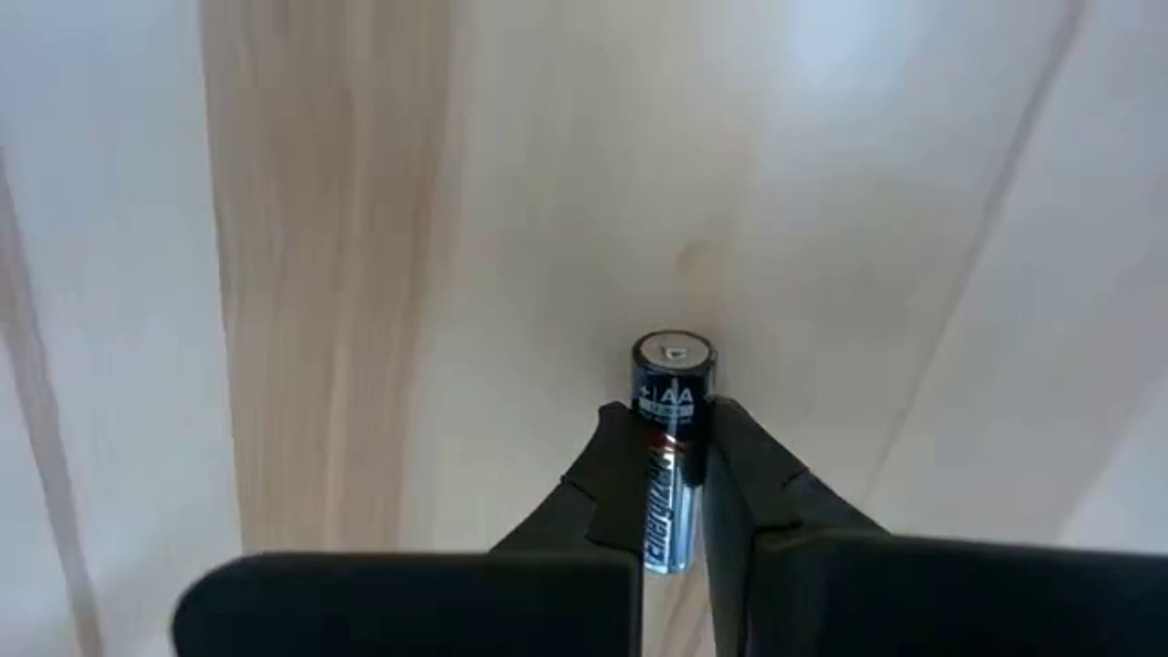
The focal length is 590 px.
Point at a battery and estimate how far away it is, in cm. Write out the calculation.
Pixel: (676, 356)
Edges: (673, 331), (673, 572)
Apparent span = 572 - 331 = 241 px
Actual span ≈ 4.0 cm
Depth = focal length × actual span / apparent span = 590 × 4.0 / 241 = 9.8 cm
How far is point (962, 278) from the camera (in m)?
0.103
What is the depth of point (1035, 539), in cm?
12.4
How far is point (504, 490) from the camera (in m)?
0.125
